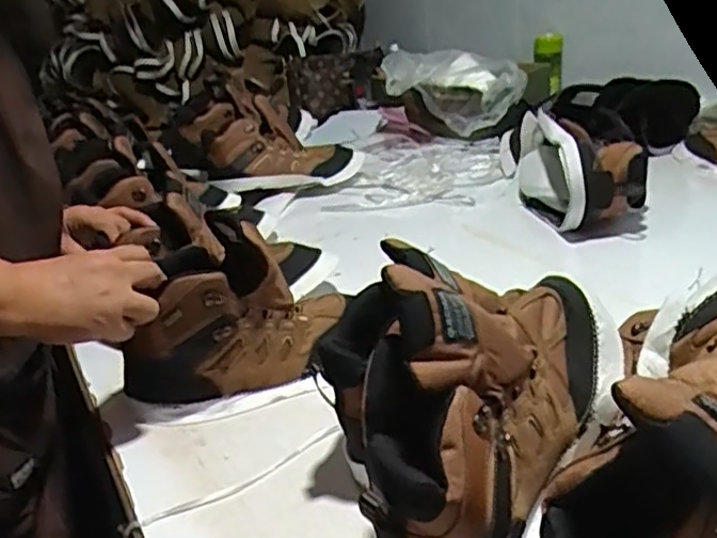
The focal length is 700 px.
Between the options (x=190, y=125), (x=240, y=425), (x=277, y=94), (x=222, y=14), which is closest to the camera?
(x=240, y=425)

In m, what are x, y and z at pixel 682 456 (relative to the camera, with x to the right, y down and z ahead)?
(0.159, 0.092, 0.343)

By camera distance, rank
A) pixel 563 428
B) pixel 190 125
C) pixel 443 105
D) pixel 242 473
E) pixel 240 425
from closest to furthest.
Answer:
pixel 563 428 < pixel 242 473 < pixel 240 425 < pixel 190 125 < pixel 443 105

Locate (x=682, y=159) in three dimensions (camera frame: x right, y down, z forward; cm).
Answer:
(58.7, -19.8, 127.0)

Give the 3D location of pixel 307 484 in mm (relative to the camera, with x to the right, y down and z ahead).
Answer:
(-42, 176, 575)

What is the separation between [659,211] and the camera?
4.206ft

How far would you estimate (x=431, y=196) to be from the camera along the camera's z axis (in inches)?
47.53

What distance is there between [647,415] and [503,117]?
1.168 m

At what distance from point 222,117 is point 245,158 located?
104 mm

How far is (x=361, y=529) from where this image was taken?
0.516m

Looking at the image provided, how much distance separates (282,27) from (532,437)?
1822 mm

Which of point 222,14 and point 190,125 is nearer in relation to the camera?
point 190,125

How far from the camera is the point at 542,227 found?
1.148 metres

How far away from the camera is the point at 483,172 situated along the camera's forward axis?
4.115 ft

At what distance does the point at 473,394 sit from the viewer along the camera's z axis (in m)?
0.445

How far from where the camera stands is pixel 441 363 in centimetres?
44.3

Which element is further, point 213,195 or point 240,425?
point 213,195

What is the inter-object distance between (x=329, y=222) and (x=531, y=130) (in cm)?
37.0

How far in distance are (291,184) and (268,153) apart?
0.069m

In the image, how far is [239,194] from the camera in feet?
4.031

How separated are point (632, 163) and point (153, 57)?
5.470ft

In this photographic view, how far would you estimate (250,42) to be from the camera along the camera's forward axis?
6.691 feet

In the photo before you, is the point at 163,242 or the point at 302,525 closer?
the point at 302,525
